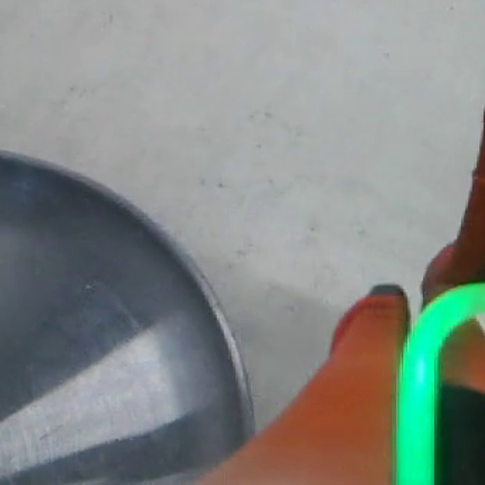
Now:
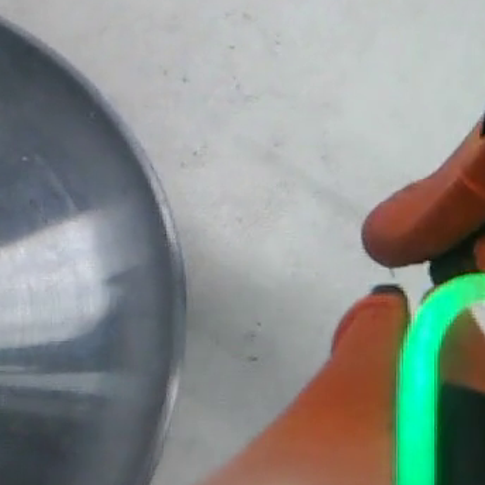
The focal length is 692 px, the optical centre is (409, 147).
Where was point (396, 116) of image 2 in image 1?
[424, 179]
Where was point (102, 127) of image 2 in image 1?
[151, 245]
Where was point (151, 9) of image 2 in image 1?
[181, 126]
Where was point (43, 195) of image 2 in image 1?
[107, 318]
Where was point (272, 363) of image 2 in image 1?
hidden
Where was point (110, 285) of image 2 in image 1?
[179, 392]
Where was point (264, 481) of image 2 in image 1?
on the gripper
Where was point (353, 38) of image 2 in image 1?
[370, 114]
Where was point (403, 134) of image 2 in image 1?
[434, 195]
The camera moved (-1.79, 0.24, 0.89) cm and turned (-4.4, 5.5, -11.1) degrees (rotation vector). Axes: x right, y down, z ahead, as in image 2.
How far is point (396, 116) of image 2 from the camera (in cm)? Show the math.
Match in image 1: (424, 179)
Lens distortion: small
Corrected for the turn = (424, 179) rotated by (4.4, -5.5, 11.1) degrees = (357, 122)
Parallax in x = 357 - 396 = -39 px
Pixels from centre = 357 - 409 = -52 px
Depth = (focal length × move right - pixels from centre × move ahead) / parallax = (692 × (-1.79) - (-52) × 0.89) / (-39) = (-1238.68 - (-46.28)) / (-39) = -1192.4 / (-39) = 30.6 cm
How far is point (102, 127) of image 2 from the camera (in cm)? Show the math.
Match in image 1: (151, 245)
Lens distortion: small
Corrected for the turn = (151, 245) rotated by (4.4, -5.5, 11.1) degrees = (65, 135)
Parallax in x = 65 - 102 = -37 px
Pixels from centre = 65 - 409 = -344 px
Depth = (focal length × move right - pixels from centre × move ahead) / parallax = (692 × (-1.79) - (-344) × 0.89) / (-37) = (-1238.68 - (-306.16)) / (-37) = -932.52 / (-37) = 25.2 cm
